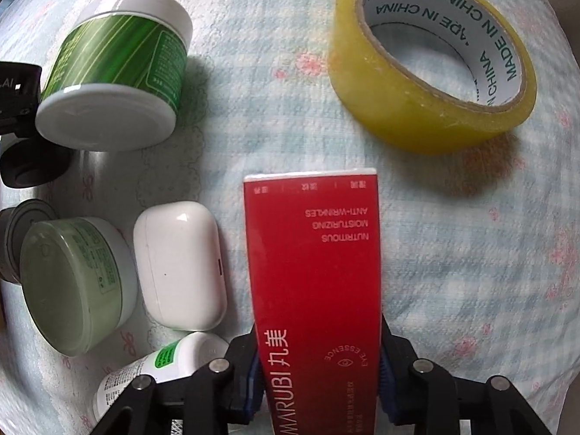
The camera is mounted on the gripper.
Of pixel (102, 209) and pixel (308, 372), pixel (308, 372) is higher.
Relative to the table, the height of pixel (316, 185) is 3.9 cm.
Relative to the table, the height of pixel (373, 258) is 3.9 cm.
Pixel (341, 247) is 3.9 cm above the table.
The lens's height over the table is 11.4 cm.
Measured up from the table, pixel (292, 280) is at 3.8 cm.
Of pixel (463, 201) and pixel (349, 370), pixel (463, 201) is lower.
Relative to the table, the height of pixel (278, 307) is 3.8 cm.
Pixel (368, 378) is 3.8 cm above the table.
